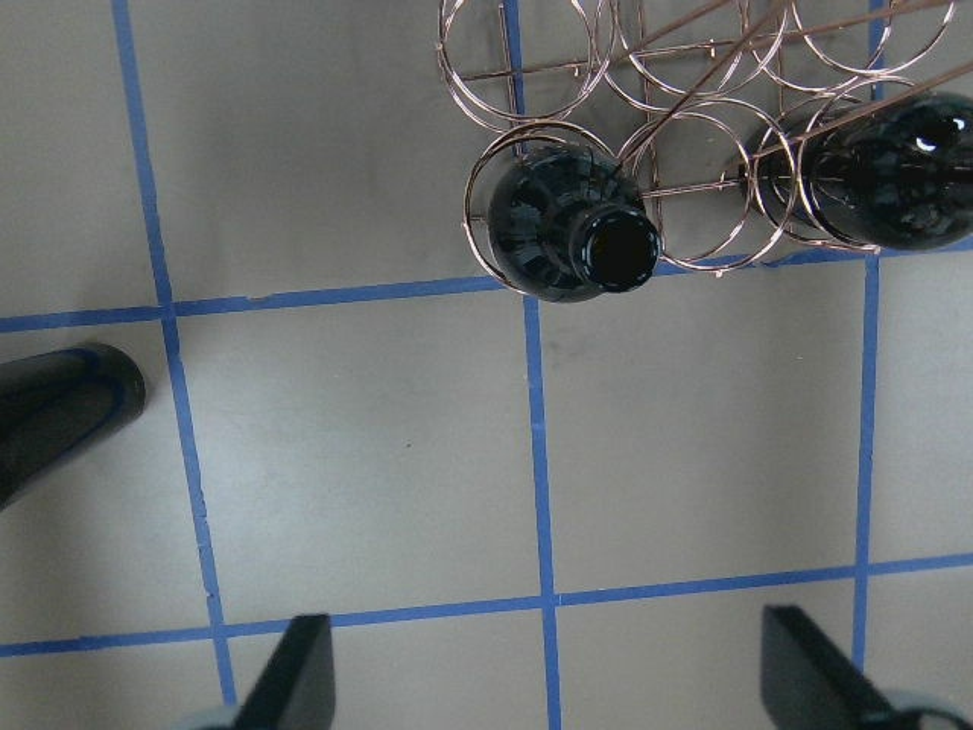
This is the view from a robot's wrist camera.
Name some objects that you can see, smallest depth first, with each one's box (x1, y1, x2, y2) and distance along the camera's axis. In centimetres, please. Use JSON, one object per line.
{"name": "dark glass bottle", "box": [488, 144, 661, 301], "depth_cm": 27.2}
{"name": "dark glass bottle", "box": [759, 93, 973, 251], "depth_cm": 30.8}
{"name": "black cylinder", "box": [0, 344, 146, 509], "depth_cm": 38.3}

